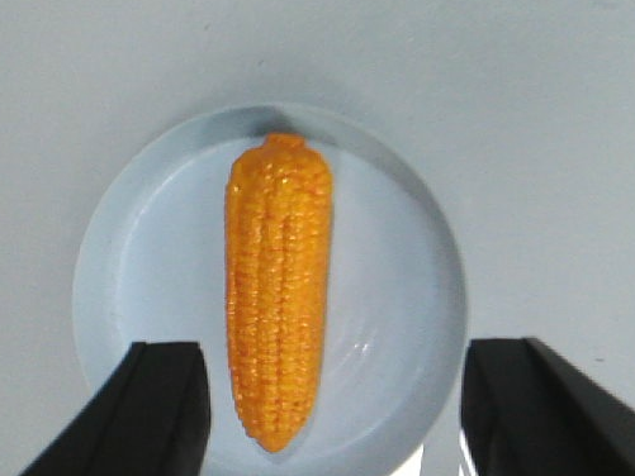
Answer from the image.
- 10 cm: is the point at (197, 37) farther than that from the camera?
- Yes
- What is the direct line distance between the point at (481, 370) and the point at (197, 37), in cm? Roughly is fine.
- About 24 cm
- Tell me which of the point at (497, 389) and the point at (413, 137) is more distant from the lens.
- The point at (413, 137)
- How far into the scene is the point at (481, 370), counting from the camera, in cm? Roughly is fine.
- About 11 cm
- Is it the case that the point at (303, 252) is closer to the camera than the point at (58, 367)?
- Yes
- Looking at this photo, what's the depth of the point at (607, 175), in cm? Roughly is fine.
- About 27 cm
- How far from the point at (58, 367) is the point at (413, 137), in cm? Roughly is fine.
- About 21 cm
